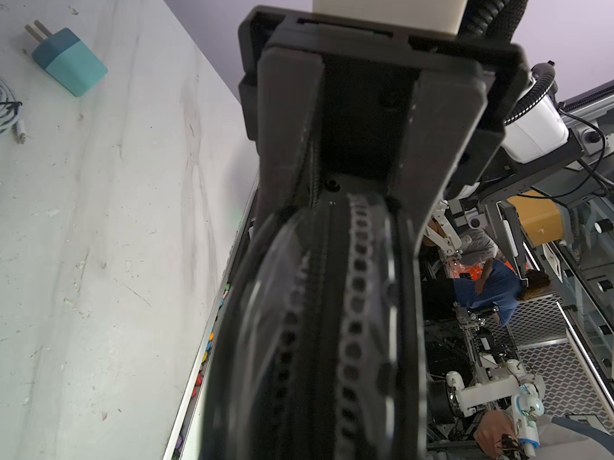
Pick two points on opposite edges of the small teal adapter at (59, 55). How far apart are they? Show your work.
Real size: about 4.4 cm
Endpoints: (45, 70), (77, 37)
Apparent size = sqrt((77 - 45)^2 + (70 - 37)^2) = 46 px
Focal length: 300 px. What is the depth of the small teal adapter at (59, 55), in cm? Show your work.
Depth = focal length * real size / apparent size = 300 * 4.4 / 46 = 28.7 cm
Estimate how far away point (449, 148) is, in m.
0.086
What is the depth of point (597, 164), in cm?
58.8
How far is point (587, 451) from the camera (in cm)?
76.3
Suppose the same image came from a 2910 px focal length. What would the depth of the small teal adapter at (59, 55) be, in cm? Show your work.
Depth = focal length * real size / apparent size = 2910 * 4.4 / 46 = 278.3 cm
